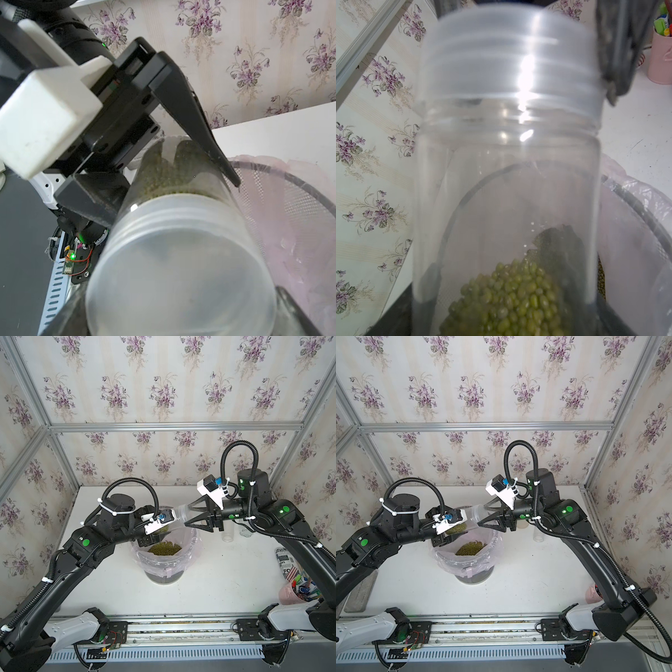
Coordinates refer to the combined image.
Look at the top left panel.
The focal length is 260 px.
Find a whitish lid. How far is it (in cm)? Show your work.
Location: (182, 284)
Edge pixels: (88, 287), (274, 292)
Apparent size = √((274 − 88)² + (292 − 287)²) = 186 px
Physical size ≈ 6.0 cm
Depth = focal length × physical size ÷ apparent size = 260 × 6.0 ÷ 186 = 8.4 cm
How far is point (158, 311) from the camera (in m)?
0.09
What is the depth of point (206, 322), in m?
0.09
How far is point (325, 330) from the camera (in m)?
0.24
